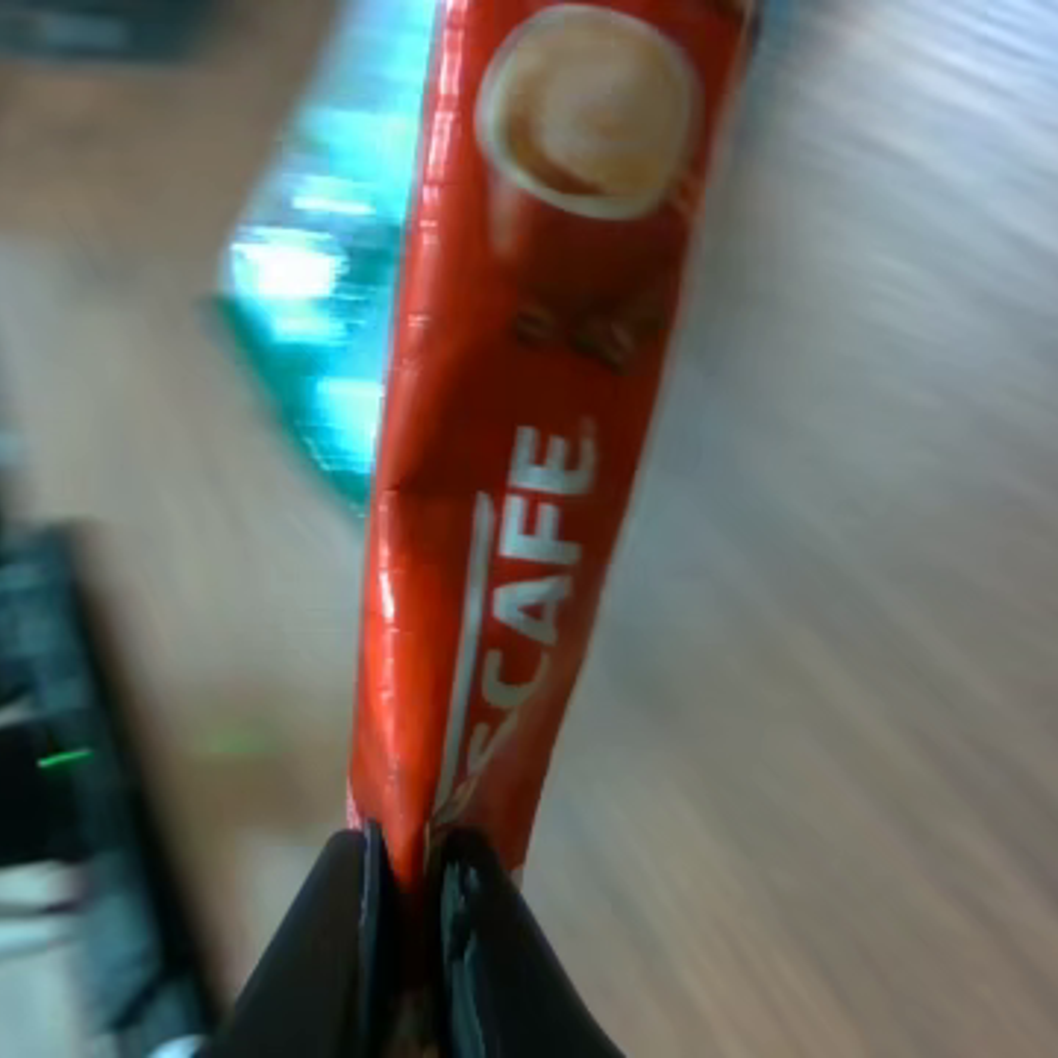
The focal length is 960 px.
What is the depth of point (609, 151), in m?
0.076
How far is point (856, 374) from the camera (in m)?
0.189
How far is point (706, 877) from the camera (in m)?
0.209
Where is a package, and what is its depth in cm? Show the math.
Location: (577, 98)
Edge pixels: (383, 415), (639, 454)
Size in the image = sqrt((639 - 383)**2 + (454 - 415)**2) = 259 px
True size ~ 2.2 cm
Distance from the camera = focal length * true size / size in the image = 960 * 2.2 / 259 = 8.2 cm
